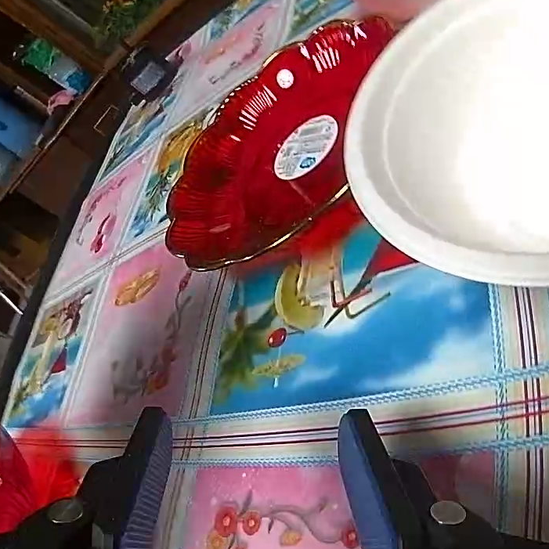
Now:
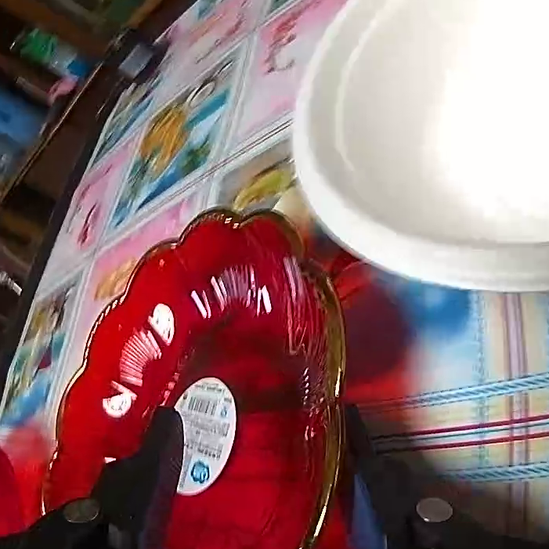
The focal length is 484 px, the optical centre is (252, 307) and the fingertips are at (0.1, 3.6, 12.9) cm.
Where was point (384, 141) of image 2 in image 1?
[417, 164]
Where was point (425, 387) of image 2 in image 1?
[450, 376]
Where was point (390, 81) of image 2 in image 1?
[427, 110]
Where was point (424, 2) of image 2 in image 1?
[458, 46]
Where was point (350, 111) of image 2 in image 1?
[390, 139]
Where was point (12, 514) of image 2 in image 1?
[24, 509]
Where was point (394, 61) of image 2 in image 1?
[425, 98]
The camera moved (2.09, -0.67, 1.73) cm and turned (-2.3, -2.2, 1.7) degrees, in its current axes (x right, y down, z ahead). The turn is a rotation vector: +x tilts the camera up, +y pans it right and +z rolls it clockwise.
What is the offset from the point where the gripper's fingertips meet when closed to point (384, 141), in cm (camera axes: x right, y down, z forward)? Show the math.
Match in image 1: (417, 164)
Lens distortion: too large to triangulate
Depth by eye ≈ 11.3 cm
Right of the camera ≈ 3.3 cm
Down from the camera ≈ -4.2 cm
From the fingertips = (right, down, depth) - fingertips = (3.3, -4.2, 11.3) - (0.1, 3.6, 12.9) = (3.2, -7.8, -1.6) cm
Between the fingers? no
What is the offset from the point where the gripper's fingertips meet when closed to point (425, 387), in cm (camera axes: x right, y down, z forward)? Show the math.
Match in image 1: (450, 376)
Lens distortion: too large to triangulate
Depth by eye ≈ 11.0 cm
Right of the camera ≈ 4.2 cm
Down from the camera ≈ 1.9 cm
From the fingertips = (right, down, depth) - fingertips = (4.2, 1.9, 11.0) - (0.1, 3.6, 12.9) = (4.1, -1.7, -1.9) cm
Between the fingers? no
